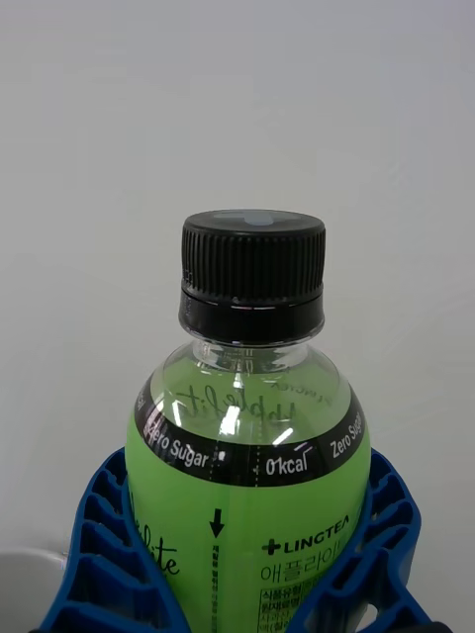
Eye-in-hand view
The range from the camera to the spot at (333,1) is 217 millimetres.
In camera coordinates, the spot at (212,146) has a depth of 234 millimetres.
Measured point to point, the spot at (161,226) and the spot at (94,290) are 64 millimetres apart.
